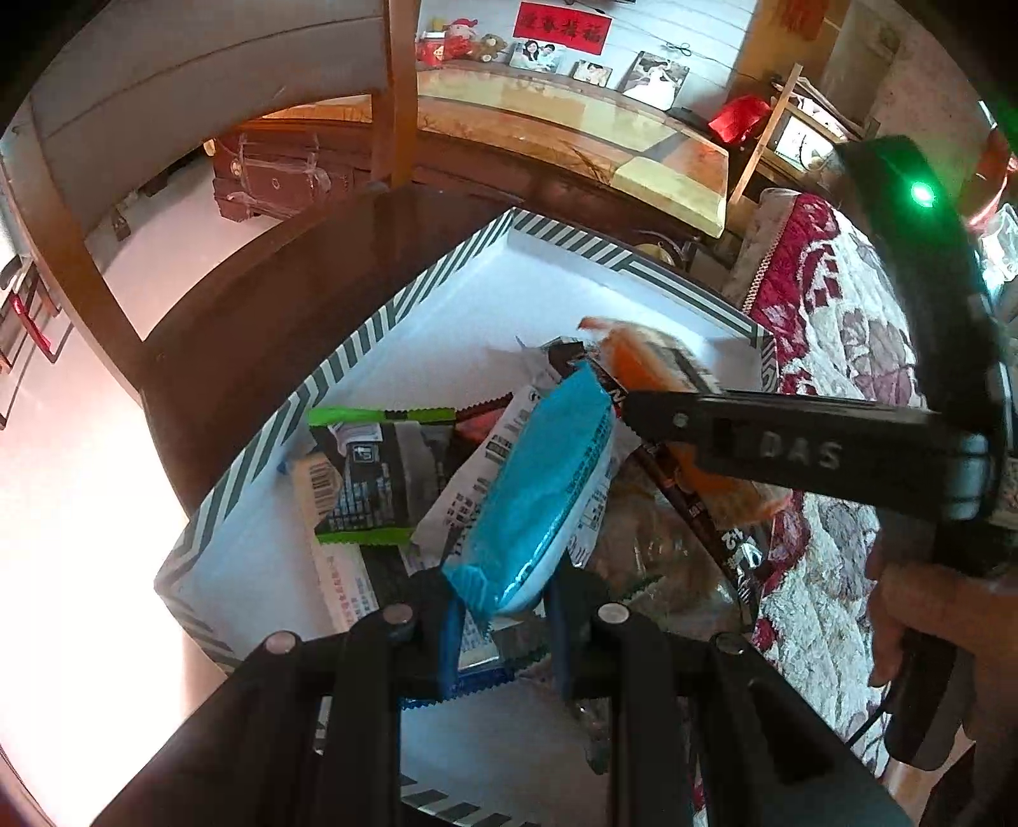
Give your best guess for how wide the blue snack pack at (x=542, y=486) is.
Roughly 0.023 meters.
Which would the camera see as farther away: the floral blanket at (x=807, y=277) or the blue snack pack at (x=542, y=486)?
The floral blanket.
